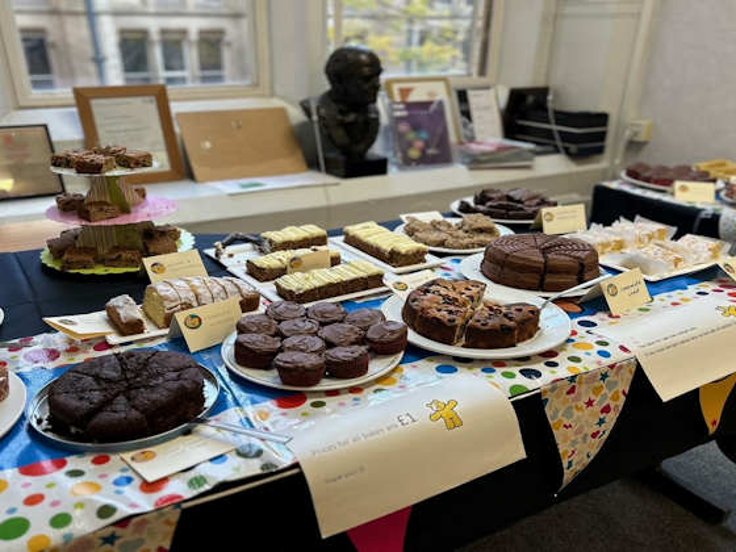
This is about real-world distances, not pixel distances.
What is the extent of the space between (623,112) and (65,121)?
3111 mm

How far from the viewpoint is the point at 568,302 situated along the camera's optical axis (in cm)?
133

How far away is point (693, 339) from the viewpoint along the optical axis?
1188 millimetres

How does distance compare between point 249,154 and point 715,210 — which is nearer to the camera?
point 715,210

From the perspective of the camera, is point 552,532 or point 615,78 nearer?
point 552,532

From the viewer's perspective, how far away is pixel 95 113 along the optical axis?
2502mm

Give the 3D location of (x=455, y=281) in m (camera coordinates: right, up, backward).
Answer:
(0.19, -0.01, -1.29)

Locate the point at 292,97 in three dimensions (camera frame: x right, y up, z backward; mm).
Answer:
(-413, 968, -3097)

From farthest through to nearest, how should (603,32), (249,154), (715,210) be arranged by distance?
(603,32) > (249,154) > (715,210)

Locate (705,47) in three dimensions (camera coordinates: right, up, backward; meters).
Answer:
(1.80, 1.22, -3.13)

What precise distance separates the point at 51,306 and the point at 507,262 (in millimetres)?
1036

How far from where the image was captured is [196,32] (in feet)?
10.4

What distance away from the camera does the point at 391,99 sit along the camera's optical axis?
10.3 feet

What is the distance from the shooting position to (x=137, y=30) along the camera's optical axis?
319 cm

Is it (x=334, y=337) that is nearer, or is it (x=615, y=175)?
(x=334, y=337)

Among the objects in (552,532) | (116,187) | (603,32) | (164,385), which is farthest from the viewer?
(603,32)

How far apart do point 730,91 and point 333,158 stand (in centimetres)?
211

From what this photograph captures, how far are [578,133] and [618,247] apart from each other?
2.01m

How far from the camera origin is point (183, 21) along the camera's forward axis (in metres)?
3.17

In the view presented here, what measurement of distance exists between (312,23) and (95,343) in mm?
2310

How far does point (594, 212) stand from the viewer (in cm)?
279

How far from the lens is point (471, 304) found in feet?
3.89

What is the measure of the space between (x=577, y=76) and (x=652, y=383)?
3.00 m
